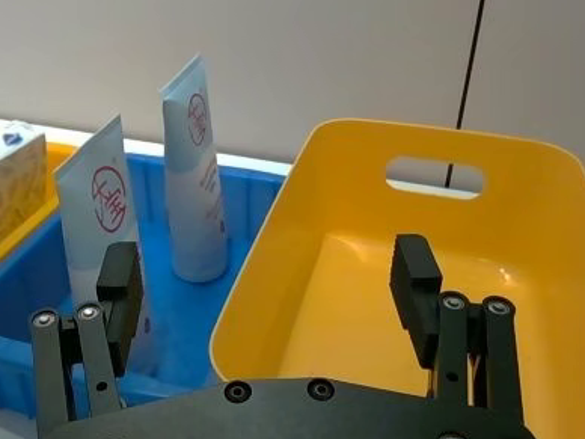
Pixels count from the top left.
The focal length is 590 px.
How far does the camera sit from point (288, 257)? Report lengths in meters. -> Approximately 0.421 meters.
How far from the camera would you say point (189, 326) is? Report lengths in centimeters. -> I'd estimate 44.5 centimeters.
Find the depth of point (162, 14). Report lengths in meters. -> The camera is 0.603 meters from point (162, 14).
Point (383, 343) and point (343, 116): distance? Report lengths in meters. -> Around 0.274 meters, point to point.
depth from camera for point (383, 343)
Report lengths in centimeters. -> Roughly 44.3 centimeters from the viewpoint.
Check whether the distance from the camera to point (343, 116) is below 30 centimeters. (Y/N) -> N.
